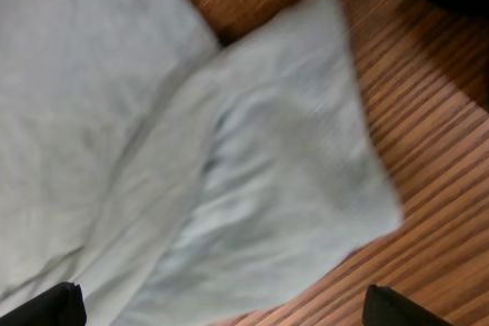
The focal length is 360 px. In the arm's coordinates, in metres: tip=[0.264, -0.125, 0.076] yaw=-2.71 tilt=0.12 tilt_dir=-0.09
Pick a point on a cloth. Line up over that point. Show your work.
Cloth: pixel (111, 165)
Spot straight below the gripper: (243, 176)
Error right in the image ≈ -0.067 m
Error up in the image ≈ 0.002 m
Image right, in the arm's axes = (cos(yaw), sin(yaw)) = (cos(-2.71), sin(-2.71)) = (-0.908, -0.418)
Image up, in the arm's axes = (-sin(yaw), cos(yaw)) = (0.418, -0.908)
Move = error right × image right + error up × image up = -0.067 × (-0.908, -0.418) + 0.002 × (0.418, -0.908) = (0.062, 0.026) m
New position = tip + move = (0.264, -0.125) + (0.062, 0.026) = (0.326, -0.099) m
Distance to move = √(0.062² + 0.026²) = 0.067 m
Lined up before the move (within 0.02 m)? 0.067 ≥ 0.02, so no
